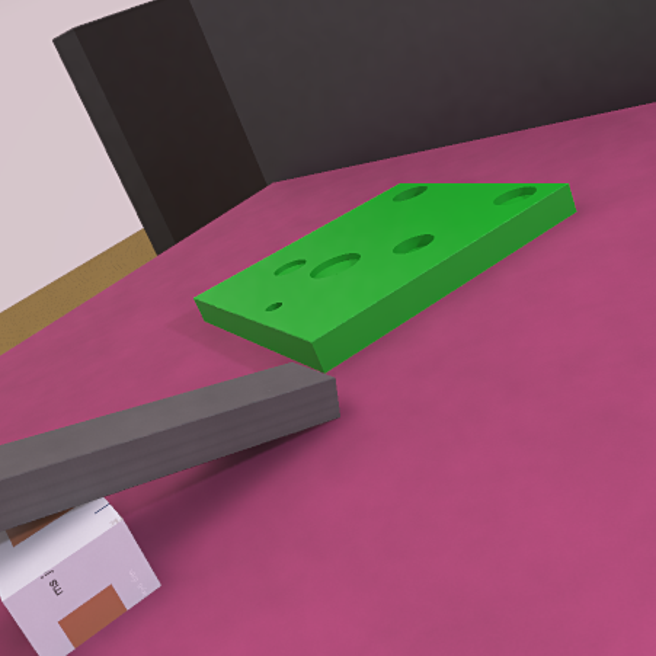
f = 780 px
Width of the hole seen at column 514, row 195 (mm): 30mm
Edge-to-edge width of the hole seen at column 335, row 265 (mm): 38mm
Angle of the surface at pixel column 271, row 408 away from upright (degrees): 0°
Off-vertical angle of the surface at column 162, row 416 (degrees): 73°
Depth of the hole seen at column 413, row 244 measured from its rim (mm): 8mm
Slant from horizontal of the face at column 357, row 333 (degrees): 90°
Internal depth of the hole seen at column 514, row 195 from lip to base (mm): 6mm
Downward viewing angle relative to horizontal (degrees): 22°
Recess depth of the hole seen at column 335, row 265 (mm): 5mm
